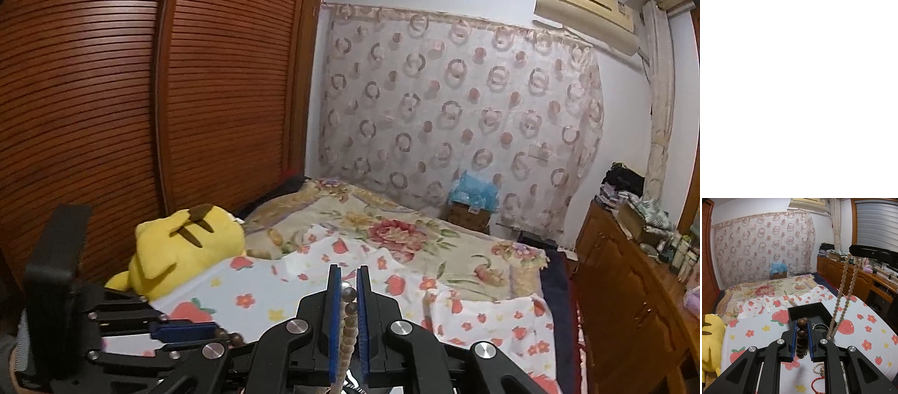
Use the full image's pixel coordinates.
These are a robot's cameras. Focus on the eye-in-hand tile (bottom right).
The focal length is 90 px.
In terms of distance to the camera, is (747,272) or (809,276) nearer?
(809,276)

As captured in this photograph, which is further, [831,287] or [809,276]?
[809,276]

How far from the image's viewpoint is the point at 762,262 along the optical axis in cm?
178.7

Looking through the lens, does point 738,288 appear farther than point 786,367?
Yes

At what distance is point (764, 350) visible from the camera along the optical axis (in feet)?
0.22

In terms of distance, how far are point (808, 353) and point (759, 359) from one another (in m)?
0.21

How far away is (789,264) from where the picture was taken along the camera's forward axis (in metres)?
2.04

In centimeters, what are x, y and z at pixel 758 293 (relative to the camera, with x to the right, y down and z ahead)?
(-50.9, -3.1, 104.9)

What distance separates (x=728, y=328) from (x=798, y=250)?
2.03 meters

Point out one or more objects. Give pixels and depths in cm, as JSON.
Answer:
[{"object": "black box", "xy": [811, 313], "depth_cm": 34.5}]

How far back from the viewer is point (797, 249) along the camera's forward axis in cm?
190.7

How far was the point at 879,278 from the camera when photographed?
0.96 meters

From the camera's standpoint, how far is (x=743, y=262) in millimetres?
1601

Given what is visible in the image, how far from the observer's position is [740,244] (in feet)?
4.54

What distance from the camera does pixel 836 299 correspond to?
45.0cm

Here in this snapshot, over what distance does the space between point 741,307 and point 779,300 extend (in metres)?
0.39

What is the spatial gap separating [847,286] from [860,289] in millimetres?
273

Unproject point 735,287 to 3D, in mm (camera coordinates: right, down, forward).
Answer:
(-920, -133, 1083)
